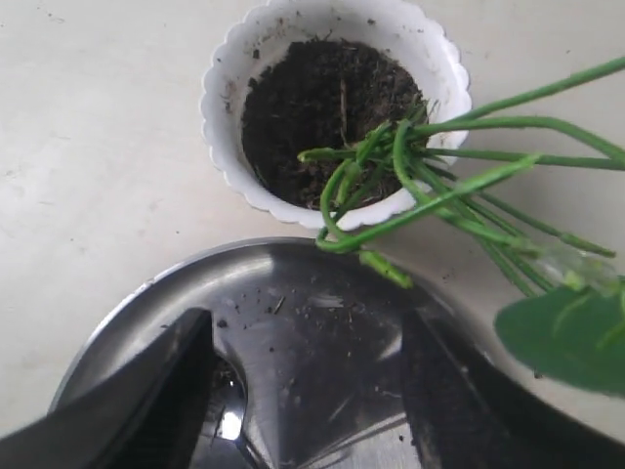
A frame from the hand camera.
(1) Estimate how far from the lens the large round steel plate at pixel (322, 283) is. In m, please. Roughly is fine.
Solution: 0.27 m
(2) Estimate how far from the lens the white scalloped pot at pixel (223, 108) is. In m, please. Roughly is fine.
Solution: 0.22 m
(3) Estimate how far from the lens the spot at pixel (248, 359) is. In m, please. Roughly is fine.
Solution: 0.26 m
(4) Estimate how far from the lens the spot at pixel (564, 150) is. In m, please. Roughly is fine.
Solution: 0.28 m
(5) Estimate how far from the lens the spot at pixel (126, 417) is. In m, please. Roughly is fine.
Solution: 0.07 m
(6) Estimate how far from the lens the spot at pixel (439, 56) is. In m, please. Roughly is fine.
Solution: 0.21 m
